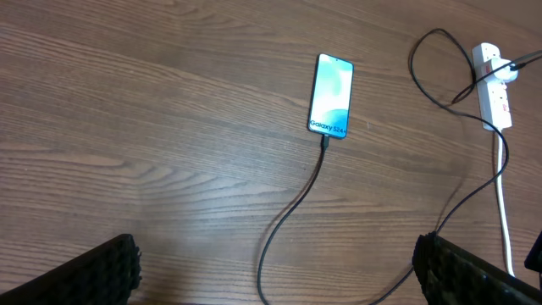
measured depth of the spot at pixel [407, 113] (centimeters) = 56.4
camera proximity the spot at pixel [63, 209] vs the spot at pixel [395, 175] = spot at pixel [63, 209]
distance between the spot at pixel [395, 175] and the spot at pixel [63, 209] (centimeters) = 54.1
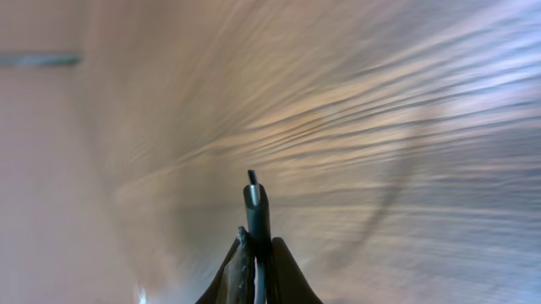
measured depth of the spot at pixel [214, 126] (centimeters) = 30.1
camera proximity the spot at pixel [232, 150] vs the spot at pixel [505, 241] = spot at pixel [505, 241]
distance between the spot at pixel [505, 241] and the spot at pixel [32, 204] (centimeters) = 99.4
